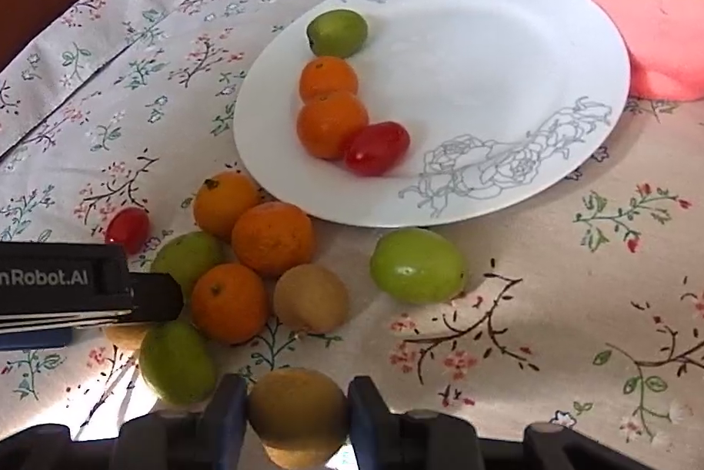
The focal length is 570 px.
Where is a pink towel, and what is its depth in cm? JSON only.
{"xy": [692, 39], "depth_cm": 21.3}
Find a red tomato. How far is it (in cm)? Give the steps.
Position in the image: (380, 144)
Edges: (350, 169), (403, 127)
Size in the image = √((403 − 350)² + (169 − 127)²) = 68 px
True size ≈ 3.1 cm
Depth = focal length × true size ÷ size in the image = 570 × 3.1 ÷ 68 = 26.0 cm
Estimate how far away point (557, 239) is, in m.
0.217
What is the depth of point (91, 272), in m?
0.150
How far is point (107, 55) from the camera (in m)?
0.418
